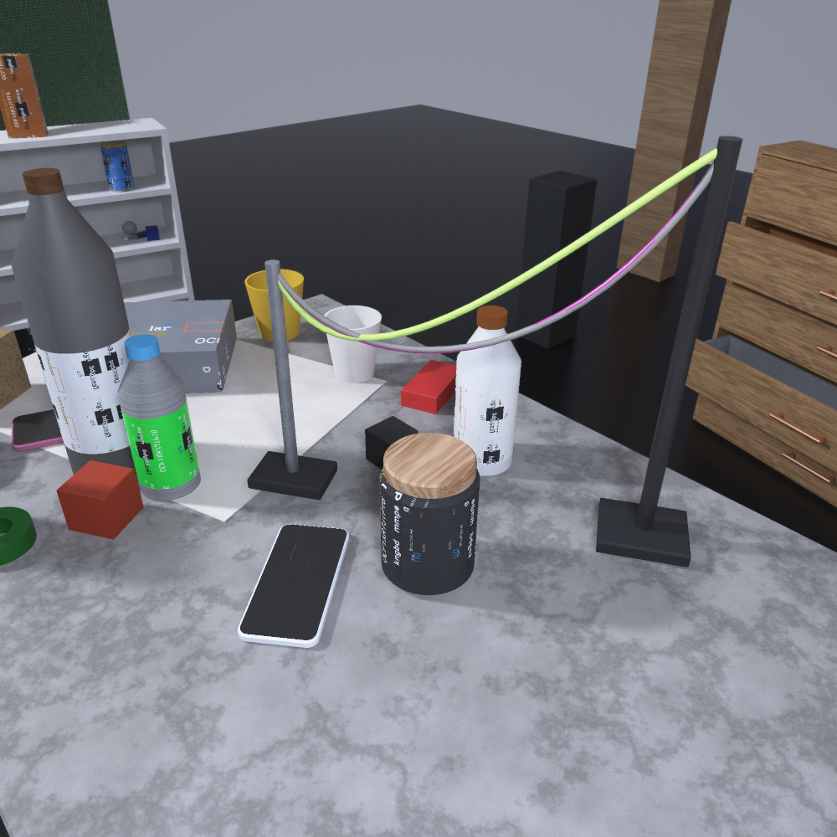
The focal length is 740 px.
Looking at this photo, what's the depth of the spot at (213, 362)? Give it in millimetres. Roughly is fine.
922
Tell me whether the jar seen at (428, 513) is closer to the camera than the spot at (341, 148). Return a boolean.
True
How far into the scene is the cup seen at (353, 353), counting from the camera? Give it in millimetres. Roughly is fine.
940
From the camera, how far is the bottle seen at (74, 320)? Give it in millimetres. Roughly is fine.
684
